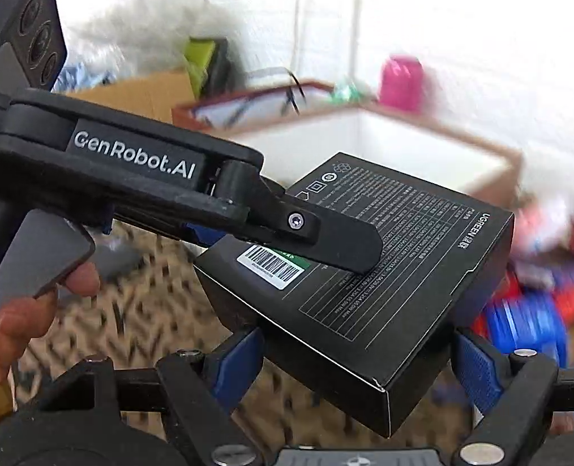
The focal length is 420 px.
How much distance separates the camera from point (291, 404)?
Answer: 0.29 m
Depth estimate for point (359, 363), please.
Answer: 0.11 m
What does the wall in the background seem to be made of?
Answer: It seems to be made of white-painted brick or block.
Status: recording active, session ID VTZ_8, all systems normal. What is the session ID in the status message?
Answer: The session ID is VTZ_8
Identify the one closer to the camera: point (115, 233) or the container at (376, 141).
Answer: point (115, 233)
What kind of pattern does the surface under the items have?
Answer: Brown with dark spots
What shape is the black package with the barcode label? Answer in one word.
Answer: Rectangular
